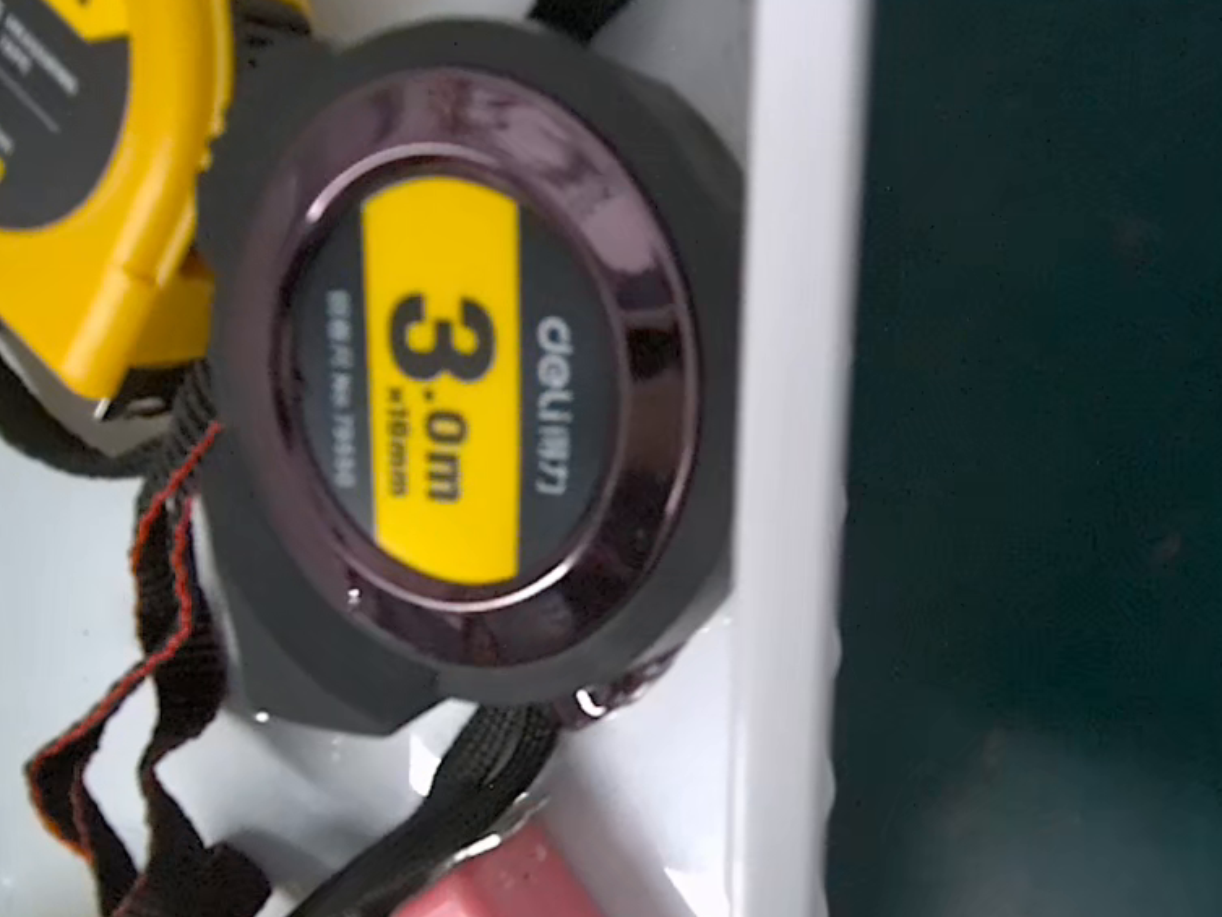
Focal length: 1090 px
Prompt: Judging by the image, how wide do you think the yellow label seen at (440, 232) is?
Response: About 15 millimetres

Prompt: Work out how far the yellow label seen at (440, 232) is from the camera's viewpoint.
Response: About 99 millimetres

